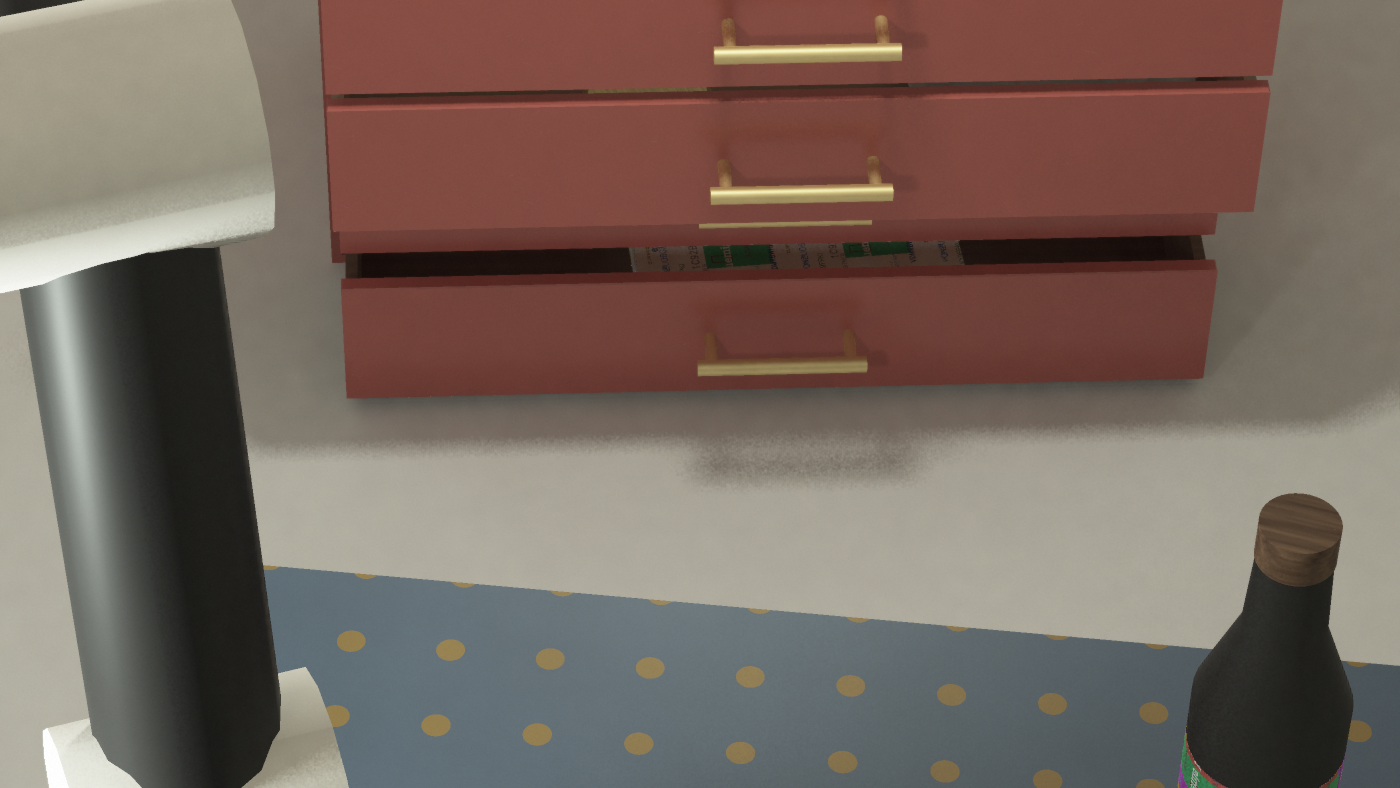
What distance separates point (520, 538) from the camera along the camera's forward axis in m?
2.961

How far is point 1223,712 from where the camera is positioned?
5.397ft

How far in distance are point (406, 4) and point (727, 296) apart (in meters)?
0.388

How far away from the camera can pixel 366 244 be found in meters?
2.971

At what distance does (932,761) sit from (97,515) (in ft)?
1.525

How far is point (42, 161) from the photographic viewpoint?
4.568 ft

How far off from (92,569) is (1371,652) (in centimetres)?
155.1

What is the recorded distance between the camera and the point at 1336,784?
65.99 inches

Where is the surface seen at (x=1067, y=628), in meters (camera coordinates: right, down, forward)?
(0.239, 0.152, 2.912)

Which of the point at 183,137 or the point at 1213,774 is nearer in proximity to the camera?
the point at 183,137

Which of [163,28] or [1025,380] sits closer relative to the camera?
[163,28]

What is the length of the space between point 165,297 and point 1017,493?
1610mm

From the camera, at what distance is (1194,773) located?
1.675 meters

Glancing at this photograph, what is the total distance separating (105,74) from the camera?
1400 millimetres

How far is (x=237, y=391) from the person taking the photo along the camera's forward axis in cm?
149.1

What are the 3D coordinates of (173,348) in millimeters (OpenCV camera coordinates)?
(-170, -15, 1448)

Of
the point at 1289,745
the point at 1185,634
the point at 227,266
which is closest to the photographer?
the point at 1289,745
